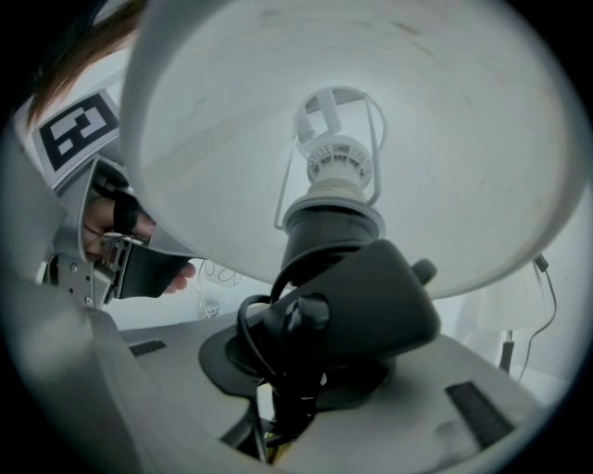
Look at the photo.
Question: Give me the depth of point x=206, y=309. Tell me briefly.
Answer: I'd say 18.4 in.

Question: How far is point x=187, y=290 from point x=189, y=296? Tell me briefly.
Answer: Close to 1.1 in.

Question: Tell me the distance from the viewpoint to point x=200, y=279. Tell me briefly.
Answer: I'd estimate 19.4 in.

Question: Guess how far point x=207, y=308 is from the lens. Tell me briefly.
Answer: 18.6 in, roughly.

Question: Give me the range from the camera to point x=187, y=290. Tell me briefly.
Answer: Maybe 17.5 in.

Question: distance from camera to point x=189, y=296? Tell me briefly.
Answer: Looks like 17.6 in.

